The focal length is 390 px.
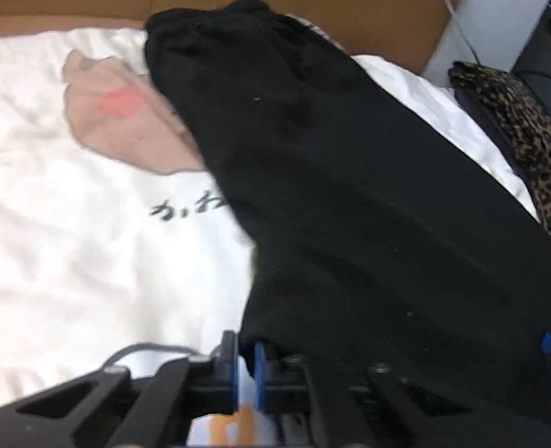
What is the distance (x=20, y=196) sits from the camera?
0.731 feet

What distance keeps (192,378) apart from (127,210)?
172 millimetres

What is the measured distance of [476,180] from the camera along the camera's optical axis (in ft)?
1.173

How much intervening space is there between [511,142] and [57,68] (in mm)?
582

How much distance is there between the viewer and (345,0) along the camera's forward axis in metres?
0.467

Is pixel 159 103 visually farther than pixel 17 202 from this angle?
Yes

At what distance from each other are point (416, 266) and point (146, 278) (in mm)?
176

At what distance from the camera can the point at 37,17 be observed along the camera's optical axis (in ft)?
1.480

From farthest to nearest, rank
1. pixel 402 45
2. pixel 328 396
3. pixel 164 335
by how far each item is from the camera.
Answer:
pixel 402 45, pixel 164 335, pixel 328 396

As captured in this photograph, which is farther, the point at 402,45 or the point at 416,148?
the point at 402,45

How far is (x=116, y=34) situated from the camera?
0.379 metres

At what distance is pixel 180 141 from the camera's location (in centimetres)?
28.1

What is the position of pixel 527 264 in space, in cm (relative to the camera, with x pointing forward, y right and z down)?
(30.2, 23.6, 3.4)

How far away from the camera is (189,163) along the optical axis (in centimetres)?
27.2

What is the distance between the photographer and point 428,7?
0.464 m

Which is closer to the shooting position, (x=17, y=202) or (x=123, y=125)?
(x=17, y=202)

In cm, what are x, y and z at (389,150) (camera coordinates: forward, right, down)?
(34.5, 10.7, -6.9)

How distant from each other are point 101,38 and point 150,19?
2.52 inches

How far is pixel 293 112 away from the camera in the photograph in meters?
0.332

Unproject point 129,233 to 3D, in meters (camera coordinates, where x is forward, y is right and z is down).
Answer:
(0.229, -0.091, 0.005)

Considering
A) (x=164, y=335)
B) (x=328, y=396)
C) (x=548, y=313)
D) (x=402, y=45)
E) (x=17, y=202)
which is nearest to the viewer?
(x=328, y=396)

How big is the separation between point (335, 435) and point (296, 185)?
21.9cm

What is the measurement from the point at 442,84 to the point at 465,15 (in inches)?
5.47
